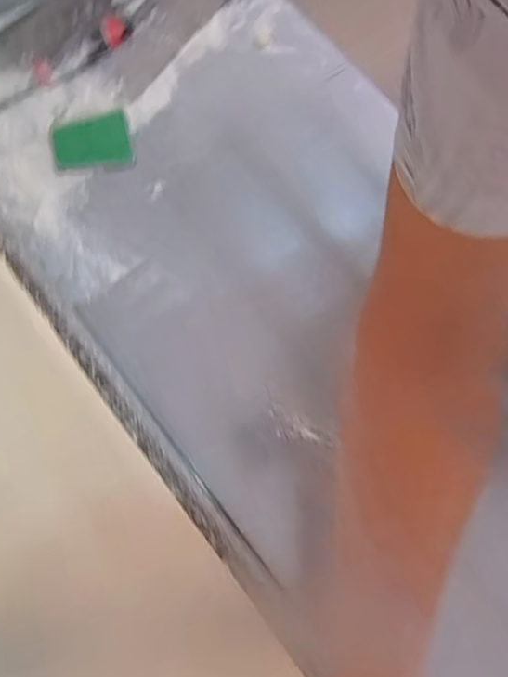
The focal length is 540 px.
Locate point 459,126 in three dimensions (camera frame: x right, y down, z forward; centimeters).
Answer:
(8.4, -8.7, 21.6)

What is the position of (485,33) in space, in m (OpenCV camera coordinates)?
(0.085, -0.112, 0.192)

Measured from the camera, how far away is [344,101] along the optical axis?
26.28 inches

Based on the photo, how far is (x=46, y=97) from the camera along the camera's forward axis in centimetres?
66.5

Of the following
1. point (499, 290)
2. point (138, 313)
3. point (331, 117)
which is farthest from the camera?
point (331, 117)

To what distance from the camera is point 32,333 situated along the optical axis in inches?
21.49

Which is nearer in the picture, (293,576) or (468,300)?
(468,300)

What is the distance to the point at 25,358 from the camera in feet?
1.79

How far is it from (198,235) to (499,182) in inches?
17.33

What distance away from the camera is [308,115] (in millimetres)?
664

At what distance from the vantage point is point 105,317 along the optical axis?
600mm

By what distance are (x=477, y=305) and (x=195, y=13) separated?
0.61m

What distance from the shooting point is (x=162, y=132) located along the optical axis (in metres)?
0.65

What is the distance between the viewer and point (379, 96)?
2.183 ft

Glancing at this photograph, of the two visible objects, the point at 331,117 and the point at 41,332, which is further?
the point at 331,117

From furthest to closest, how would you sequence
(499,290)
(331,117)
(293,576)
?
(331,117), (293,576), (499,290)

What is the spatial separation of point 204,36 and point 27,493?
604mm

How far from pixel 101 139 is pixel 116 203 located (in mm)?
89

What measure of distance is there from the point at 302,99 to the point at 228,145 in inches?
4.48

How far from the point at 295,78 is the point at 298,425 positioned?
0.44 metres

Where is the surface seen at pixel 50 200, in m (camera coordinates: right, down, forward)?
(-0.243, -0.167, 0.624)

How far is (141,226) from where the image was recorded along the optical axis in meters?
0.62
